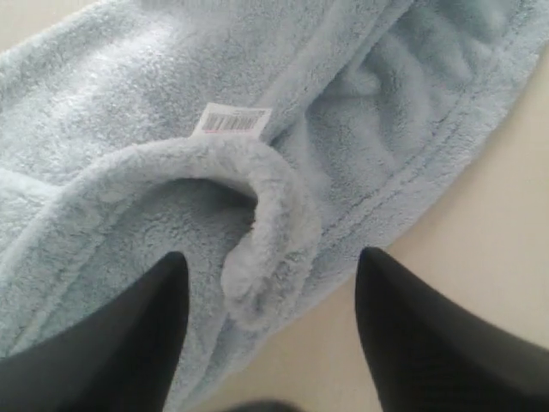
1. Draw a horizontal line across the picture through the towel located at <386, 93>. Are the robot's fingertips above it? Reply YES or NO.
NO
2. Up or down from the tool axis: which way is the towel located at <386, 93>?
up
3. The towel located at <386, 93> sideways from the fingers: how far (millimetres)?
right 57 mm
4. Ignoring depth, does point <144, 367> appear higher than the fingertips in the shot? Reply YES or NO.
NO
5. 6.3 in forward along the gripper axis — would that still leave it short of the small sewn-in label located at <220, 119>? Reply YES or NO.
NO
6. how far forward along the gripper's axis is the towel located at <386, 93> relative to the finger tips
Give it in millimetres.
120 mm
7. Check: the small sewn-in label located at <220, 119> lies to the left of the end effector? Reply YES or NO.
YES
